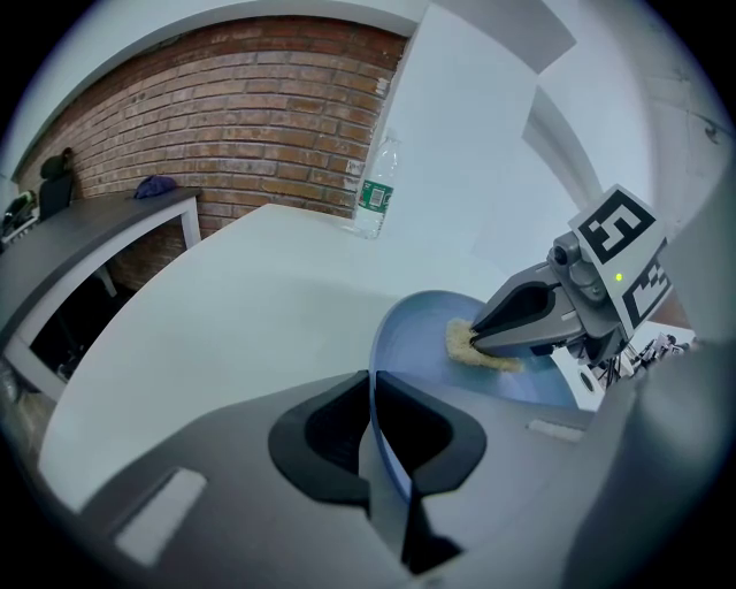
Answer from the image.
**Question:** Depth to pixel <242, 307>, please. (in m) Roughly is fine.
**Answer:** 0.14 metres or so.

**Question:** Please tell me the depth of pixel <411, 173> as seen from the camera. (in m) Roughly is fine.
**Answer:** 0.41 metres, roughly.

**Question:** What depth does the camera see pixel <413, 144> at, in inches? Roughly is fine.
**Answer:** Estimated at 14 inches.

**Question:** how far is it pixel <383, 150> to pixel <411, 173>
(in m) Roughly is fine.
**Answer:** roughly 0.16 metres

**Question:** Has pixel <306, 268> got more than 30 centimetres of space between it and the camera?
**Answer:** no

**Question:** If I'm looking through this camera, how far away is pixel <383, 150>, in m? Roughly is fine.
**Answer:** Close to 0.28 metres.

